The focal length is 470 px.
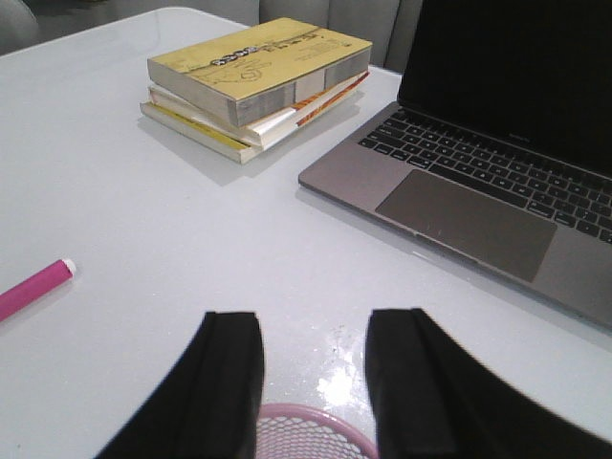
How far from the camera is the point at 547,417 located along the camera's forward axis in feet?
0.24

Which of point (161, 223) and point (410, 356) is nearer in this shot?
point (410, 356)

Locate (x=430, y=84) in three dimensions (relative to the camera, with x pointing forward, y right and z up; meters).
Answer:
(0.551, 0.149, 0.156)

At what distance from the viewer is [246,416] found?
7.9 cm

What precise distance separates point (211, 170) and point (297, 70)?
13.8 cm

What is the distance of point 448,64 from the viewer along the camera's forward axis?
53.3 centimetres

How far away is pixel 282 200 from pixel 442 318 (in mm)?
177

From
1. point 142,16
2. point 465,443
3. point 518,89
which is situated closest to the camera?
point 465,443

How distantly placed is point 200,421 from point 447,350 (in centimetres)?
4.8

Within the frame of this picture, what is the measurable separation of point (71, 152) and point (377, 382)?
1.524ft

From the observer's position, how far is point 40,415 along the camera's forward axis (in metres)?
0.27

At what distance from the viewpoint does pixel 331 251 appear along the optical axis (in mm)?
389

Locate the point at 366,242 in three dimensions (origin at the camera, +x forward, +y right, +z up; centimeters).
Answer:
(39.9, 5.4, -2.0)

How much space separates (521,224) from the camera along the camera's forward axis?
1.354 feet

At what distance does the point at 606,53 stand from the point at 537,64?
6.0cm

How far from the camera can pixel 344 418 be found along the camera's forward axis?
28.2 centimetres

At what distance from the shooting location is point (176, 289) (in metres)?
0.35

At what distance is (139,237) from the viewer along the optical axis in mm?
389

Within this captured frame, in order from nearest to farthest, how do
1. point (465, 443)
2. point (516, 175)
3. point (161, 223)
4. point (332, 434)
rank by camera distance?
1. point (465, 443)
2. point (332, 434)
3. point (161, 223)
4. point (516, 175)

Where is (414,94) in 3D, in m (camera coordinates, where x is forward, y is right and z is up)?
(0.566, 0.133, 0.149)

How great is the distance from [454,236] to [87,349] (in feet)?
0.95

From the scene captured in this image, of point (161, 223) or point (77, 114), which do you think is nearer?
point (161, 223)

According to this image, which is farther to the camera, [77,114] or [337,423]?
[77,114]
